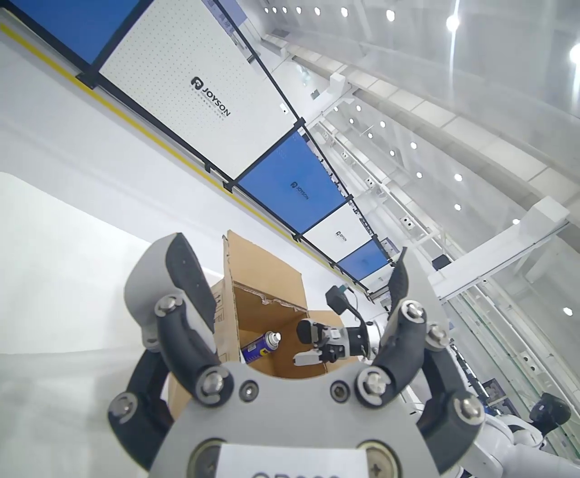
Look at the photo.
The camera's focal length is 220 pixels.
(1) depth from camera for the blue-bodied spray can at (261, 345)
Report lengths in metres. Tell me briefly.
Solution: I'd estimate 0.49 m.
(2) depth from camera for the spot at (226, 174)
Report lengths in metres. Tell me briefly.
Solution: I'd estimate 2.51 m.
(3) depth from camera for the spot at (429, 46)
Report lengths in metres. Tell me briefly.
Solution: I'd estimate 6.64 m.
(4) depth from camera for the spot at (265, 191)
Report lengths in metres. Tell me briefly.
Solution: I'd estimate 2.84 m.
